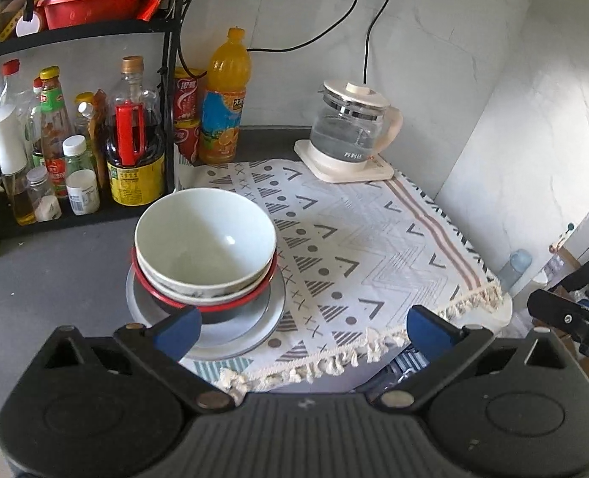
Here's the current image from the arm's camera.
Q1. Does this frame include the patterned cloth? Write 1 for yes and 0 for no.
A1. 1

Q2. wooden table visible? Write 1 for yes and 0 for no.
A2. 0

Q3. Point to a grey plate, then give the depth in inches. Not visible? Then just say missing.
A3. (x=249, y=327), 14.2 inches

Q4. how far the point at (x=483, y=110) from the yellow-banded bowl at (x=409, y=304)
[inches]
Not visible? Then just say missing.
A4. missing

